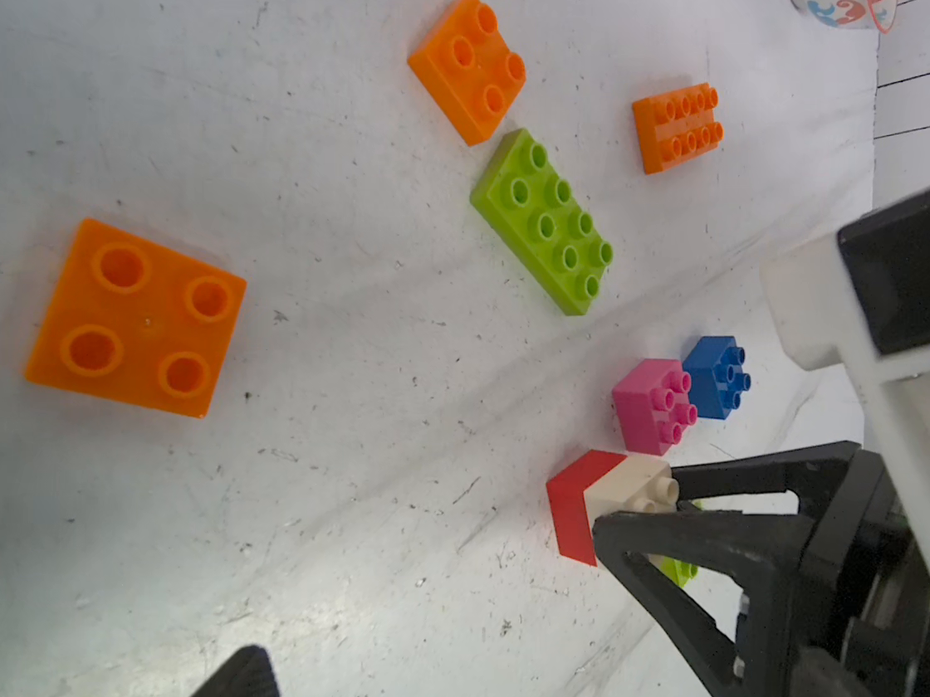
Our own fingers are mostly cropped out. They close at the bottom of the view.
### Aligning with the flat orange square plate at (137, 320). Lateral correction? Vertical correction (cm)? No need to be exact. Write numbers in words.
left by eight centimetres / up by four centimetres

